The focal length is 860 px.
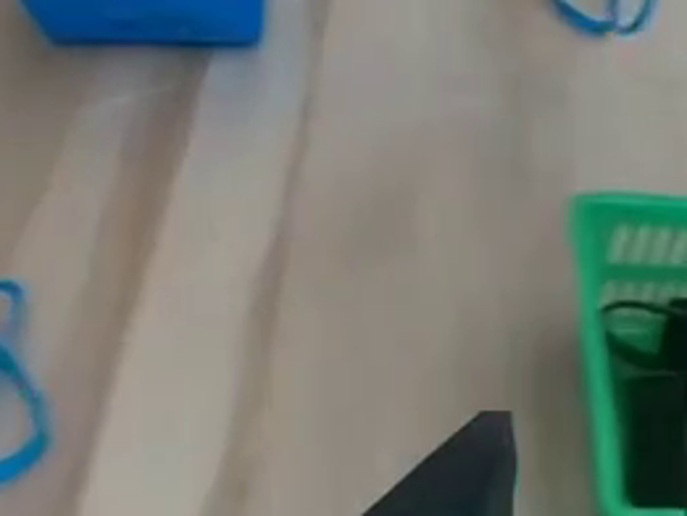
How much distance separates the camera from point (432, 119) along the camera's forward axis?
1.226 ft

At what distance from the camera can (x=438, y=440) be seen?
27.3 centimetres

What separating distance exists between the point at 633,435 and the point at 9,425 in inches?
7.62

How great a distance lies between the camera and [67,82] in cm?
39.2

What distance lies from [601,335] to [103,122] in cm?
23.3

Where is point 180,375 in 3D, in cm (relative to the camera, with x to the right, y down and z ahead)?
(-5.1, 3.9, 29.5)

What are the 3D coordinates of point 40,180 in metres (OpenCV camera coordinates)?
(-0.111, -0.029, 0.355)

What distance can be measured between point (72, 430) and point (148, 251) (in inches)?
2.91

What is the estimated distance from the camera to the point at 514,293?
1.019 feet

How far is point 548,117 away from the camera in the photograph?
0.37m

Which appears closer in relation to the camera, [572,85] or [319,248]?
[319,248]

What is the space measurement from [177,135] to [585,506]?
0.22 metres

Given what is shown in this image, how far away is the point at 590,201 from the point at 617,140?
0.12 meters

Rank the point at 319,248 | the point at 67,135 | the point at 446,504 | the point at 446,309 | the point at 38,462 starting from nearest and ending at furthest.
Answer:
the point at 446,504
the point at 38,462
the point at 446,309
the point at 319,248
the point at 67,135

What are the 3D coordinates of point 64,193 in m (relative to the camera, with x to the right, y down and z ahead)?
(-0.101, -0.024, 0.351)

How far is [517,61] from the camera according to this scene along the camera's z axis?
399mm

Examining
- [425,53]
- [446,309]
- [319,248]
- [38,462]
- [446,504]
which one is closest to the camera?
[446,504]

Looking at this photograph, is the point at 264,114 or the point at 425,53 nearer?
the point at 264,114

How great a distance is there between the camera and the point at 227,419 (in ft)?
0.93

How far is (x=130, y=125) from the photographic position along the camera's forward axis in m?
0.37

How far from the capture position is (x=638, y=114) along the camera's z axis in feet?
1.23

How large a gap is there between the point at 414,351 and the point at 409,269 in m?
0.04

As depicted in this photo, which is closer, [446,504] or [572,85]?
[446,504]
